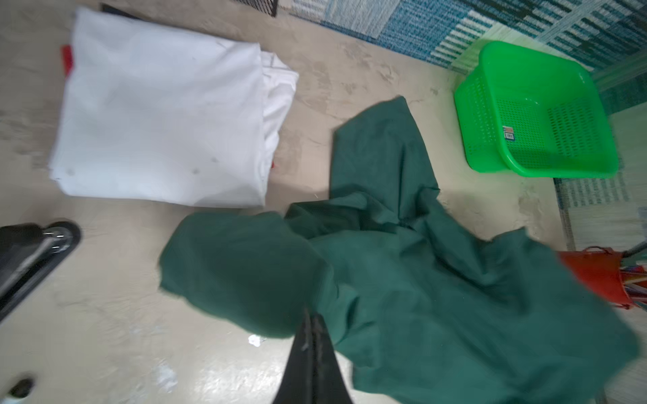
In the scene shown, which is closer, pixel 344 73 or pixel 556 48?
pixel 344 73

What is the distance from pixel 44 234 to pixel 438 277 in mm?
486

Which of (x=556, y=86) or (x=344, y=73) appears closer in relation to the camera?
(x=344, y=73)

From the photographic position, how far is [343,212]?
37.4 cm

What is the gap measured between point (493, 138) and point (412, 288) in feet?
1.063

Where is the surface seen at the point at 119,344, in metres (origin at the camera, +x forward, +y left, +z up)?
(0.271, 0.230, -0.168)

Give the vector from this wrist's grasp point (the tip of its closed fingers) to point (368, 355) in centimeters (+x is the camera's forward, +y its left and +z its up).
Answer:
(20.2, -7.5, -14.6)

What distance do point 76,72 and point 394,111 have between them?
48.4 cm

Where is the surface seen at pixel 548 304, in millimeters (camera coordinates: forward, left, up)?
(300, -315, -135)

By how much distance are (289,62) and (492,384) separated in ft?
1.802

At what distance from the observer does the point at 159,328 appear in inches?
11.23

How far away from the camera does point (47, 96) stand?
29.9 cm

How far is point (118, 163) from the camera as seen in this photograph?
9.70 inches

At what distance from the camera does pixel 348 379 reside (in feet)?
1.088

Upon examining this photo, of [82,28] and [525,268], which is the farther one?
[525,268]

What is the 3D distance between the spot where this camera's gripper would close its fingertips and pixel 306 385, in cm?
3.4

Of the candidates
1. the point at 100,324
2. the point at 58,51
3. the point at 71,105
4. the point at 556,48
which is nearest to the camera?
the point at 71,105

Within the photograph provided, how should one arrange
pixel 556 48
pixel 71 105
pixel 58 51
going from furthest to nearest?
pixel 556 48, pixel 58 51, pixel 71 105

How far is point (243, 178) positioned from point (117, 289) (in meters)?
0.203

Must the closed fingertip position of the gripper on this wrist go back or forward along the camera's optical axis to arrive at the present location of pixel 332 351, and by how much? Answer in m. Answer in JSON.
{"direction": "back", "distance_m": 0.022}

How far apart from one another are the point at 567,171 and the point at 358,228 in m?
0.439

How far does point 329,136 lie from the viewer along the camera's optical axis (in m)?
0.412

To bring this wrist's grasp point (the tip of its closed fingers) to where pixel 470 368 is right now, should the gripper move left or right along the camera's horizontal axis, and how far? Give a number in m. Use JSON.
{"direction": "right", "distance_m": 0.206}

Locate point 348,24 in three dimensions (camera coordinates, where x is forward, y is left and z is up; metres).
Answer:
(0.479, -0.078, 0.339)

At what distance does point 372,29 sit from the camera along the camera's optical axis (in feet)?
1.599

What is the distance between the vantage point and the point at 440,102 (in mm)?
516

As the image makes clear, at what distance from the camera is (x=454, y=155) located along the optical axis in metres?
0.497
